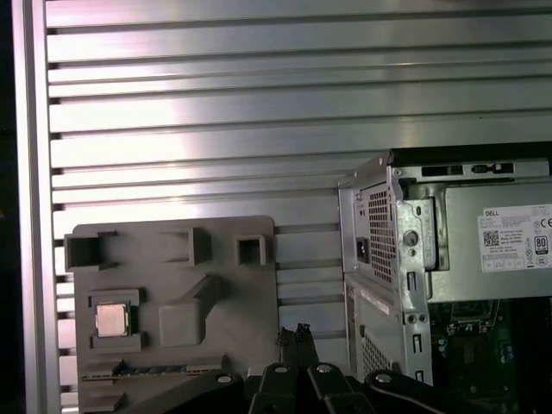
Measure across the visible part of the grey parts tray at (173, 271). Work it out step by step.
Real size ~ 21.8 cm
Opposite edges: (76, 319), (277, 308)
Apparent size = sqrt((277 - 76)**2 + (319 - 308)**2) = 201 px
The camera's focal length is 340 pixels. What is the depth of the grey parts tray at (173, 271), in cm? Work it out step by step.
Depth = focal length * real size / apparent size = 340 * 21.8 / 201 = 36.9 cm
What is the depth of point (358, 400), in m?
0.09
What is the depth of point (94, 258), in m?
0.37
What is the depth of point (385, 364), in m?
0.25
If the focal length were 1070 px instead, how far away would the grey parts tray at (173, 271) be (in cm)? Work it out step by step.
Depth = focal length * real size / apparent size = 1070 * 21.8 / 201 = 116.0 cm
